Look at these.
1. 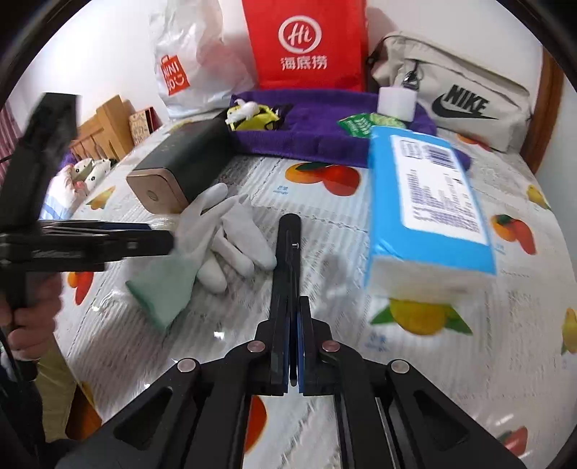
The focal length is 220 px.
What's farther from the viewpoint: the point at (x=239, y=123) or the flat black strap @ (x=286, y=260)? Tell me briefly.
It's the point at (x=239, y=123).
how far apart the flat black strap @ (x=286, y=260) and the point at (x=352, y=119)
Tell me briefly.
Around 25.3 centimetres, point to point.
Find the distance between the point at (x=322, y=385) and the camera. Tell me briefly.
Its depth is about 6.6 centimetres.
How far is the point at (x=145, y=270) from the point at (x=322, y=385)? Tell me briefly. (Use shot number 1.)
roughly 17.7 centimetres
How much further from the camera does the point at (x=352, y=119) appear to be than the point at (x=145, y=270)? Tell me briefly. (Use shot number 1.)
It's 12.5 centimetres deeper.
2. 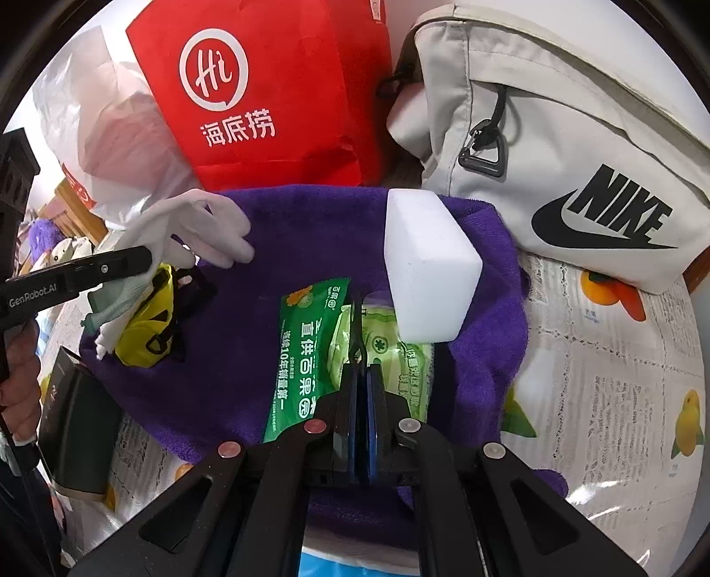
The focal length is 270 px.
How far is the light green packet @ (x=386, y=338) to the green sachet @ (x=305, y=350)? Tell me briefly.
About 4.6 centimetres apart.
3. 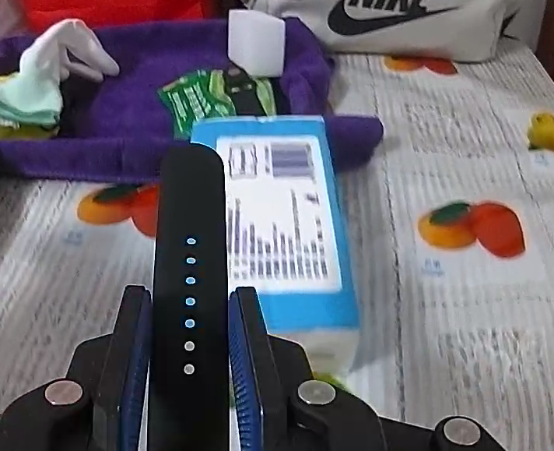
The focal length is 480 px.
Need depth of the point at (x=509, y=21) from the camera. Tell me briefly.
Roughly 56.7 centimetres.
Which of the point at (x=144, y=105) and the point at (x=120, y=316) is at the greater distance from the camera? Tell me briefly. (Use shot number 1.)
Farther: the point at (x=144, y=105)
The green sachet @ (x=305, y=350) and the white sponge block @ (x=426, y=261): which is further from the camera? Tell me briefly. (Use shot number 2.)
The green sachet is deeper.
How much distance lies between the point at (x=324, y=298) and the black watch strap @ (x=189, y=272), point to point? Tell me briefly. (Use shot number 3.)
Somewhere around 10.7 centimetres.
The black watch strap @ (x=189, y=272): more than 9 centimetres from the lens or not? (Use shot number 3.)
yes
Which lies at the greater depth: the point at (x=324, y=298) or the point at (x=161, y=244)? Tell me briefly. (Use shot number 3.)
The point at (x=324, y=298), by depth.
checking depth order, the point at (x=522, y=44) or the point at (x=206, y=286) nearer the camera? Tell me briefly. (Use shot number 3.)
It looks like the point at (x=206, y=286) is nearer.
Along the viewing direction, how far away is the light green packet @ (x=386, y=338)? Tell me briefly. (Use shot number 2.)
I'd say 13.8 centimetres.
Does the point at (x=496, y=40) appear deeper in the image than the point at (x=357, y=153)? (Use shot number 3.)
yes
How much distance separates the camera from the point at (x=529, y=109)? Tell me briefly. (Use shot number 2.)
Looks like 11.1 centimetres.
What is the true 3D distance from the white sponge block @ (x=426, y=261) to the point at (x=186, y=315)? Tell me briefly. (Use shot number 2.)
My estimate is 19.4 centimetres.
